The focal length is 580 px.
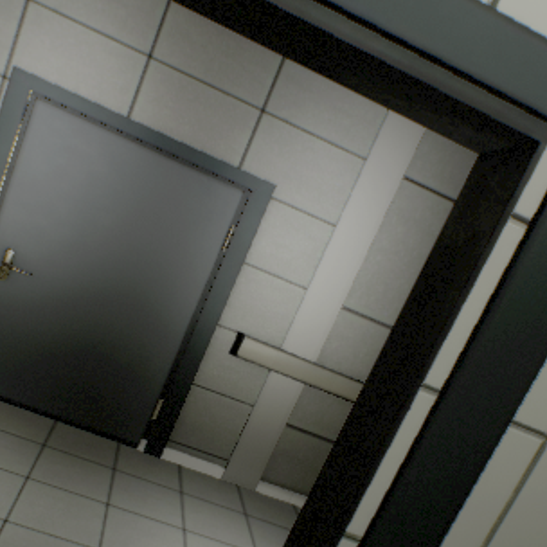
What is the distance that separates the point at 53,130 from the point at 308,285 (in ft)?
6.73

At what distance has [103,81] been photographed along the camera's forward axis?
396cm

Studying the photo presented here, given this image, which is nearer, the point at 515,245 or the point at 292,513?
the point at 515,245

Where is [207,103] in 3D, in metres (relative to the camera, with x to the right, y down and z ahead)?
(-0.47, -1.10, 4.10)

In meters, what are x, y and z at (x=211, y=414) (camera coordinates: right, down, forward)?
(-0.49, 1.10, 4.30)

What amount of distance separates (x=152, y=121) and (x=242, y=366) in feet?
5.98

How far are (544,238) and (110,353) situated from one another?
11.5 ft

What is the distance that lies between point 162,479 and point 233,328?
1221mm

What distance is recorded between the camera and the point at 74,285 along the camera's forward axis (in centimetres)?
400

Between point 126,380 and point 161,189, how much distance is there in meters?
1.39

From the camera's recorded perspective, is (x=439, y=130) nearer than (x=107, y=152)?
Yes

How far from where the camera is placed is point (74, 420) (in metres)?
4.08

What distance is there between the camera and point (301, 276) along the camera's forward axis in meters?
4.33

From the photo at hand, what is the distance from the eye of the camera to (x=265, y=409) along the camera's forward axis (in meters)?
4.35

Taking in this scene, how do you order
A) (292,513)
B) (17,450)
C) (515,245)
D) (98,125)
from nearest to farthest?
(515,245), (17,450), (98,125), (292,513)

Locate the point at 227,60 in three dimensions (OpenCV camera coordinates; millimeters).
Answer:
(-335, -1357, 4103)

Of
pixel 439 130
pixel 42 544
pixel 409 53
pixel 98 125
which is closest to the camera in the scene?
pixel 409 53

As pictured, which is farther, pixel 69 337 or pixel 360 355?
pixel 360 355

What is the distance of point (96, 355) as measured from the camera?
4072 millimetres

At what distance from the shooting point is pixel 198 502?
3.76m

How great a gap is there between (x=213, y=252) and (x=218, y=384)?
984 millimetres

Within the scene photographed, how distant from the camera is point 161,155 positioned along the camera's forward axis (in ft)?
13.3

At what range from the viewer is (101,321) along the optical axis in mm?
4061
